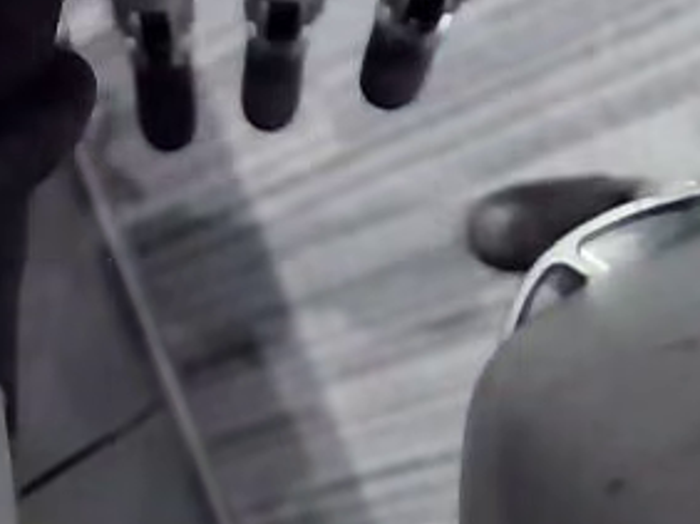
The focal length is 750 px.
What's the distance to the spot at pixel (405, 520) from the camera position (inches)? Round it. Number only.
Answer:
24
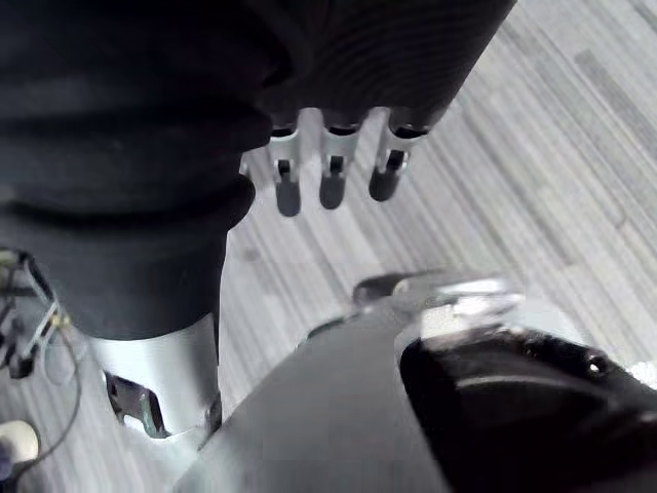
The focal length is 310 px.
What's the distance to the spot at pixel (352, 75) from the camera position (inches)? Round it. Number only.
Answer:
3
